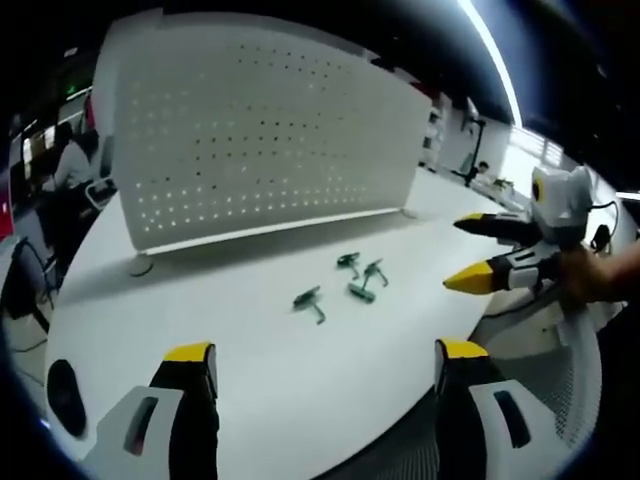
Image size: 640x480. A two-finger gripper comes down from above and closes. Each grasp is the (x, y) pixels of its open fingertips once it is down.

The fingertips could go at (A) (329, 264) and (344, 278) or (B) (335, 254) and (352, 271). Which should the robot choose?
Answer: B

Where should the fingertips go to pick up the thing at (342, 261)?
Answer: [[337, 253], [354, 271]]

